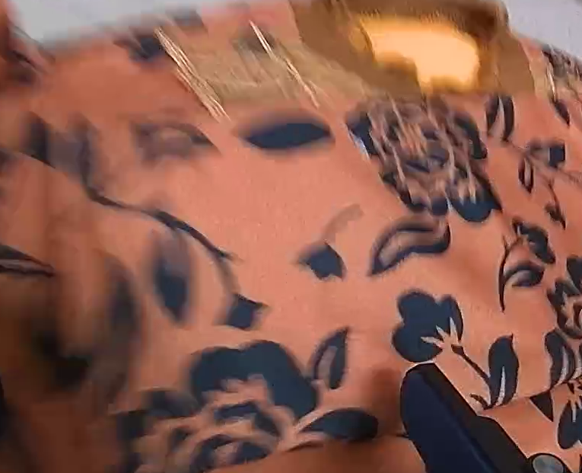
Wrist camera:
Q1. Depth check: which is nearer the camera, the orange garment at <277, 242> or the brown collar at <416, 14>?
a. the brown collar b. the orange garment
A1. b. the orange garment

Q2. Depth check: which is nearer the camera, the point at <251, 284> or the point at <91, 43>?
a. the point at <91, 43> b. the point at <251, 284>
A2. b. the point at <251, 284>

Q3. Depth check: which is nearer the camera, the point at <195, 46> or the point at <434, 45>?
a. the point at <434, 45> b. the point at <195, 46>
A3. b. the point at <195, 46>

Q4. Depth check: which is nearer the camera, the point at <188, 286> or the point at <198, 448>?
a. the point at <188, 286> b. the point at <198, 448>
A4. b. the point at <198, 448>

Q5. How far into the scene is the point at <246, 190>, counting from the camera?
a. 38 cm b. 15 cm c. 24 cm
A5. b. 15 cm

